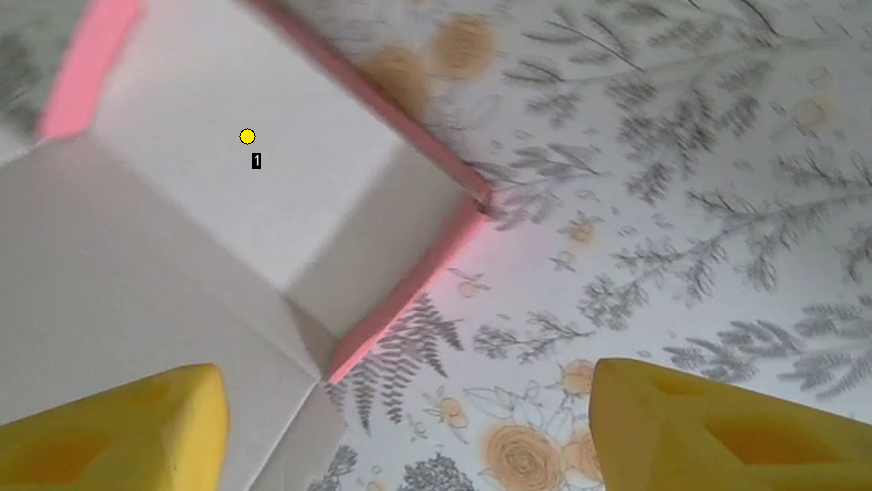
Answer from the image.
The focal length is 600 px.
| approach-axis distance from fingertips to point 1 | 209 millimetres |
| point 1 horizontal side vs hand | Left |
